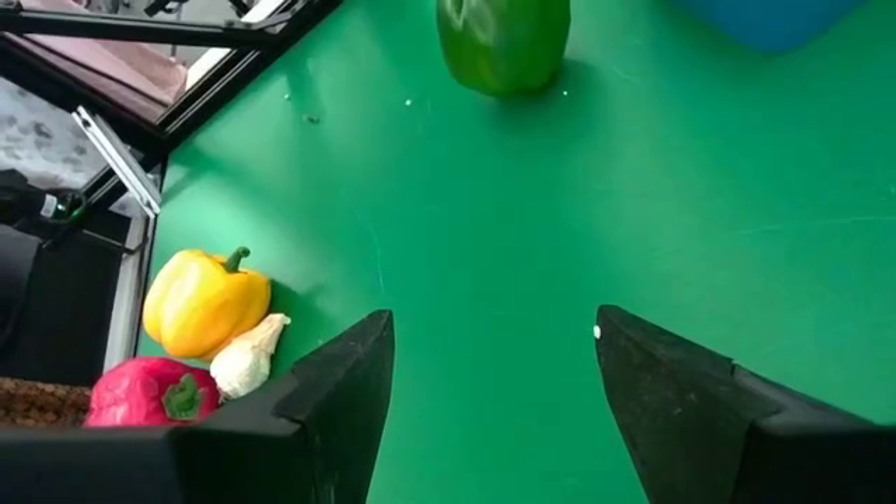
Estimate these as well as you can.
In tool coordinates, the vertical delta from the gripper's pointing axis to the green pepper seen at (501, 35) is 0.080 m up.
Measured along the approach axis, the fingertips are short of the blue basket seen at (773, 25) by 0.150 m.
To line the gripper up with the blue basket seen at (773, 25), it needs to move 0.149 m right.
The horizontal offset in the image from the tool tip to the yellow pepper seen at (206, 303) is 0.181 m left.
To bring the tool in line with the green pepper seen at (501, 35), nudge it right.
The estimated depth of the yellow pepper seen at (206, 303) from the camera is 0.320 m.
